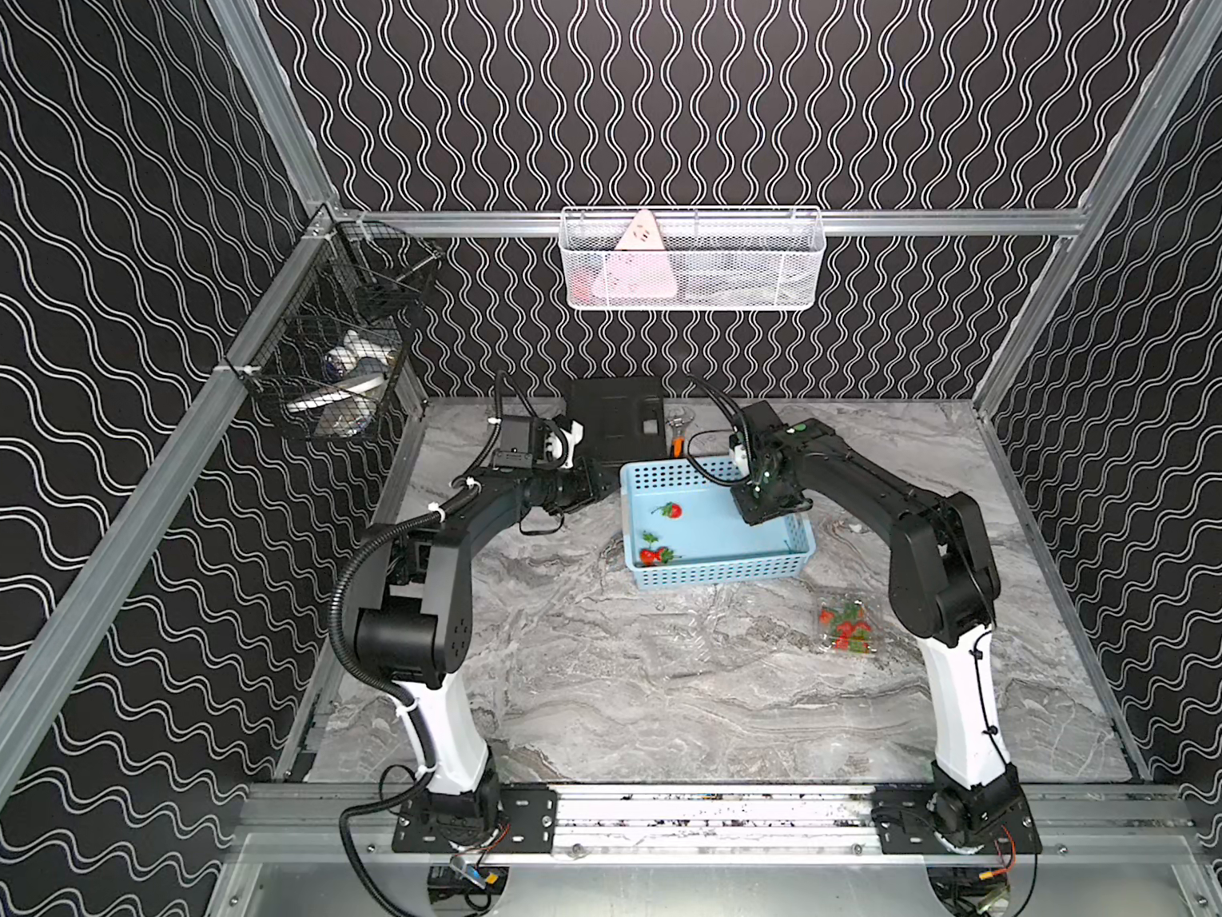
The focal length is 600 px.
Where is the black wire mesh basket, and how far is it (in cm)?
(328, 363), 84.9 cm
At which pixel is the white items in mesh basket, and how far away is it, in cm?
(354, 372), 87.3 cm
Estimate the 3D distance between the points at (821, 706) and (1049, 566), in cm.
51.7
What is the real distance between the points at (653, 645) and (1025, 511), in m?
0.747
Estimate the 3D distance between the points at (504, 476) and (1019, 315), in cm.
96.9
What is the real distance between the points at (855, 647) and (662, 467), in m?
0.418
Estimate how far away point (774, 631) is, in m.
0.919
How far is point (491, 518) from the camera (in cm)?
65.9
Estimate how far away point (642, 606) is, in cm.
94.9
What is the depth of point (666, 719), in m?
0.839
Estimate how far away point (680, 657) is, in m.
0.896
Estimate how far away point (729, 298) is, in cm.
91.8
